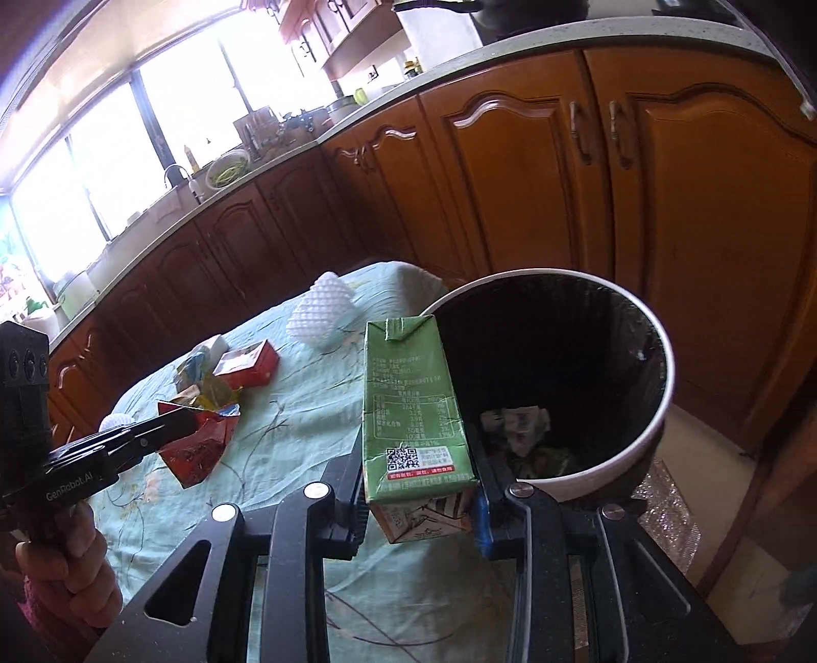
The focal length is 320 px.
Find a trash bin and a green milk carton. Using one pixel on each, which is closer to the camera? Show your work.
Trash bin: pixel (659, 408), depth: about 13.4 cm
Green milk carton: pixel (414, 413), depth: about 10.5 cm
Depths: 10.5 < 13.4
Closer to the camera: green milk carton
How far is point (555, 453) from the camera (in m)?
0.263
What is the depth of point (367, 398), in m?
0.110
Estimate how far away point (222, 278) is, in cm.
132.3
